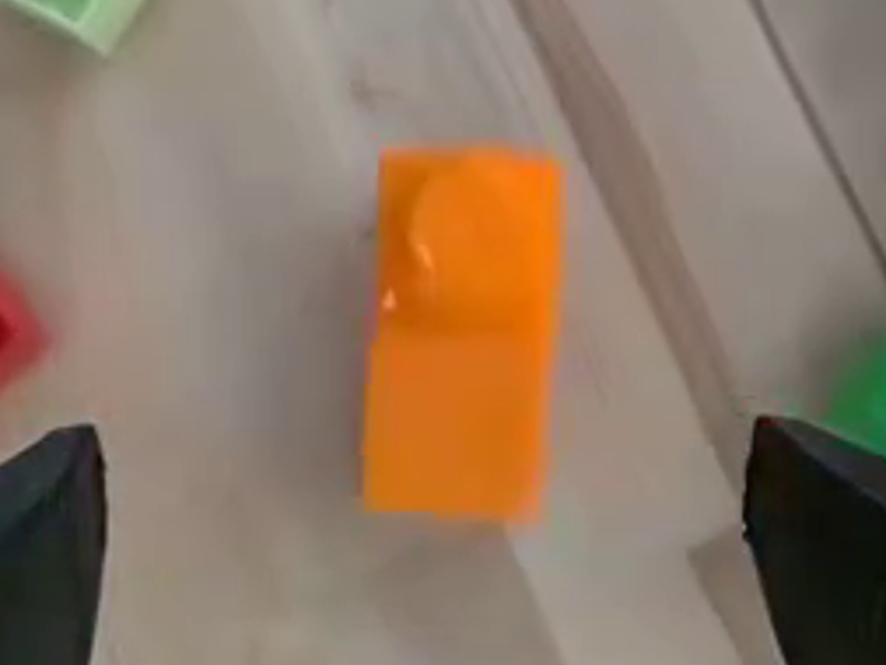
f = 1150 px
Set the gripper width for the orange block: how wide is it? (in cm)
2.9cm
please estimate depth for the orange block
(in cm)
18.5cm
